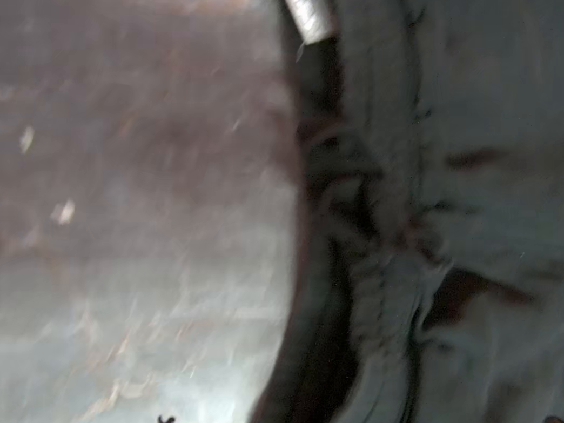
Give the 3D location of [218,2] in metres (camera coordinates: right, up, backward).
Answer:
(-0.027, 0.093, -0.190)

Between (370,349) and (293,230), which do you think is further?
(293,230)

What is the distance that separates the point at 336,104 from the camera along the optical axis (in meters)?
0.177

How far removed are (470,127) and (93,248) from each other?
193mm

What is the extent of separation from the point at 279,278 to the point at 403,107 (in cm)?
10.2

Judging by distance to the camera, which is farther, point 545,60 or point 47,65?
point 545,60

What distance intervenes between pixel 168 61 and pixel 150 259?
8.4cm

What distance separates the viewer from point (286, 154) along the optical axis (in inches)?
7.62

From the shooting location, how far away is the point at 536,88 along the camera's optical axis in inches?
7.98

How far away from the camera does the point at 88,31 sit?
178 mm

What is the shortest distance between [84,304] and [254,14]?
0.483 ft

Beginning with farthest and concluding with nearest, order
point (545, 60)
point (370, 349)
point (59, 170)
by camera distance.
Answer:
point (545, 60) → point (59, 170) → point (370, 349)

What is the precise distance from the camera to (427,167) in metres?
0.179

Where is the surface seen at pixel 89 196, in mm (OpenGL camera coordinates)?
(-78, 5, -175)

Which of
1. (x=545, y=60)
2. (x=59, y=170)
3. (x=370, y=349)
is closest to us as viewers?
(x=370, y=349)

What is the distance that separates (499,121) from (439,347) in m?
0.128

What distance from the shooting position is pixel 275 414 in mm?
186

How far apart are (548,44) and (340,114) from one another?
0.147 m

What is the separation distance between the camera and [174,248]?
18.0 centimetres

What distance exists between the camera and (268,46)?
19.4 centimetres

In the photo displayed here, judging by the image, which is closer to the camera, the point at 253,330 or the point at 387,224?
the point at 387,224

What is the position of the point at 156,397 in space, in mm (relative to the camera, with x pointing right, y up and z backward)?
(-54, -78, -175)

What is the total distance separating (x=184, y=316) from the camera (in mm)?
180
